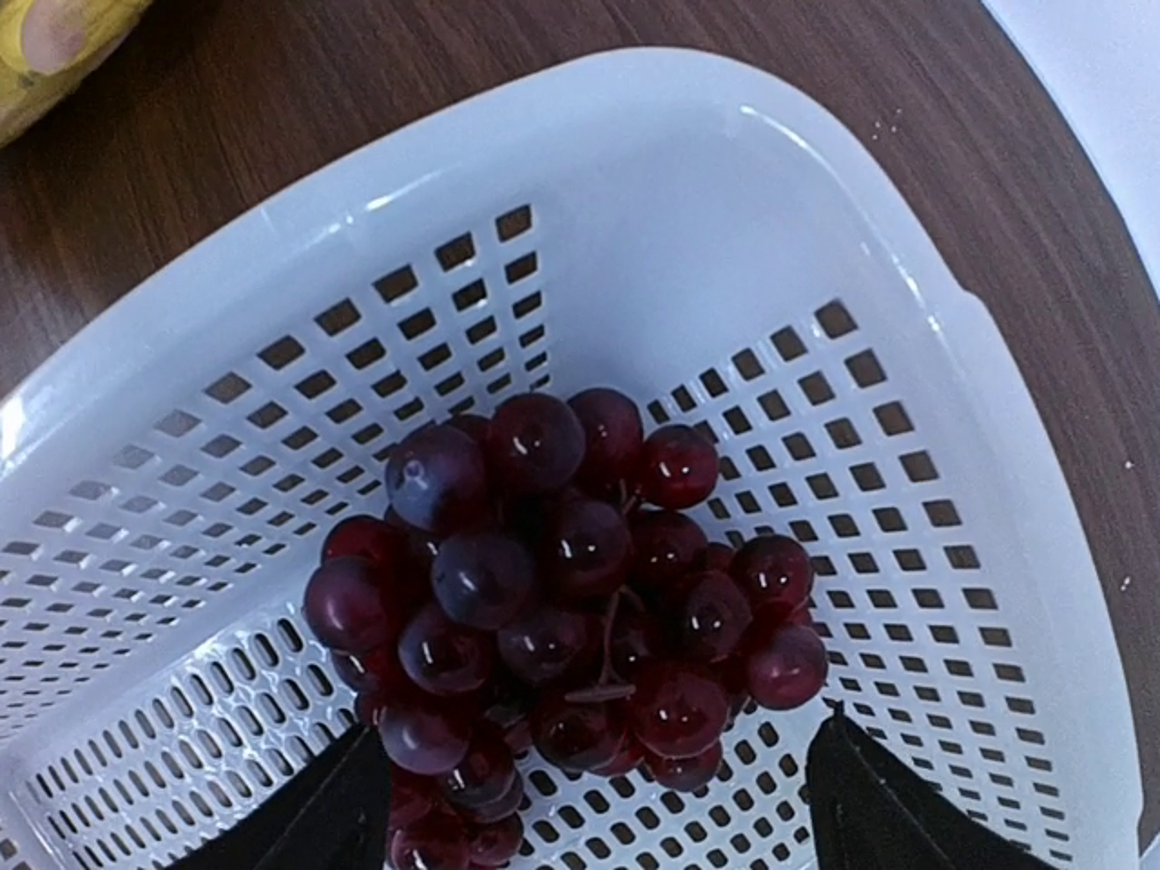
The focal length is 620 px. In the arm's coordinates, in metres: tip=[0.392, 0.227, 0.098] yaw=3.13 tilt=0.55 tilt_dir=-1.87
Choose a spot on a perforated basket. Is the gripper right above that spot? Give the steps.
Perforated basket: pixel (655, 225)
Spot straight below the gripper: (581, 720)
Error right in the image ≈ 0.011 m
Error up in the image ≈ 0.091 m
Image right, in the arm's axes = (cos(yaw), sin(yaw)) = (cos(3.13), sin(3.13)) = (-1.000, 0.012)
Image up, in the arm's axes = (-sin(yaw), cos(yaw)) = (-0.012, -1.000)
Move = error right * image right + error up * image up = 0.011 * (-1.000, 0.012) + 0.091 * (-0.012, -1.000) = (-0.012, -0.091) m
New position = tip + move = (0.392, 0.227) + (-0.012, -0.091) = (0.380, 0.136) m
Length of the move = sqrt((-0.012)^2 + (-0.091)^2) = 0.092 m
Lined up (within 0.02 m)? 0.092 >= 0.02, so no
